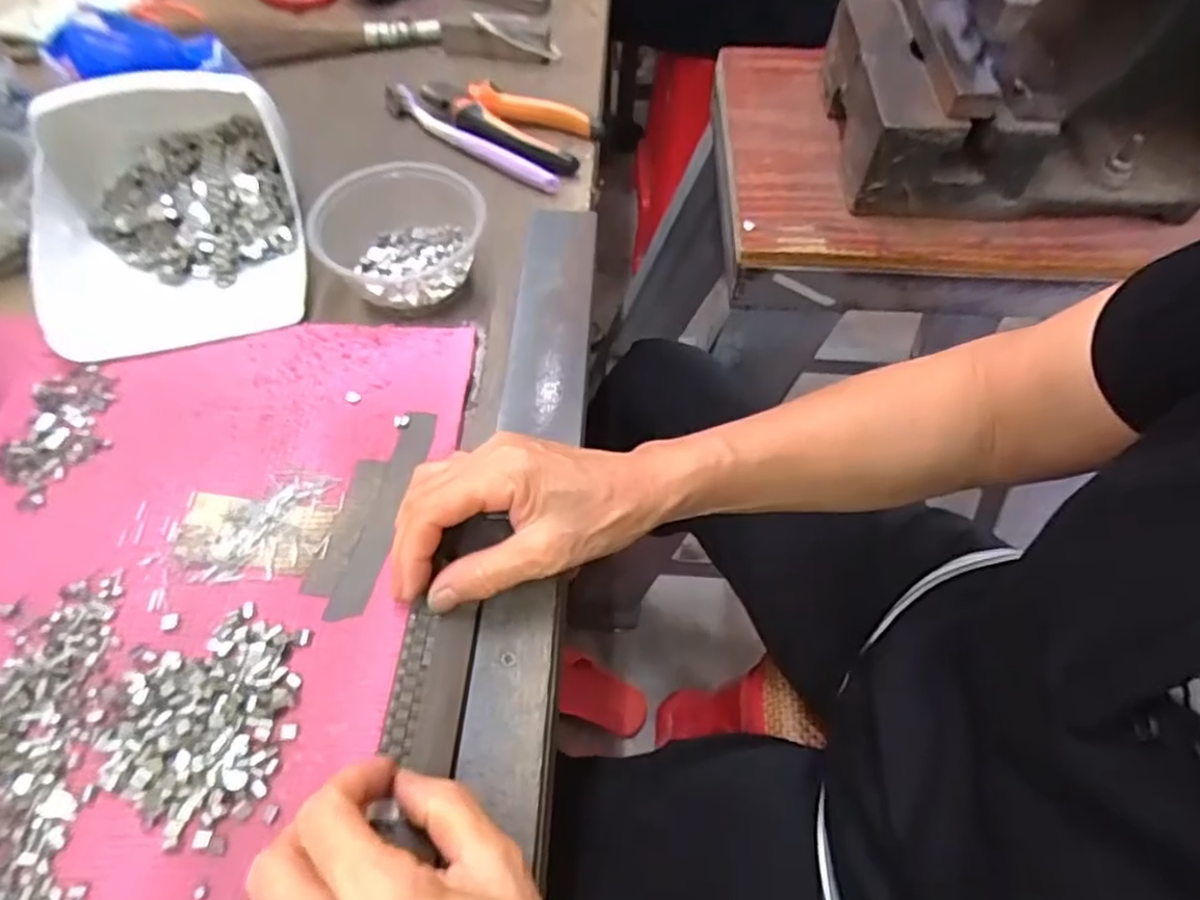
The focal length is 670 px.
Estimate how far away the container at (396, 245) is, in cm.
43.8
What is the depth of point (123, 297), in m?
0.412
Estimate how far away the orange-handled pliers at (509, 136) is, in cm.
53.0
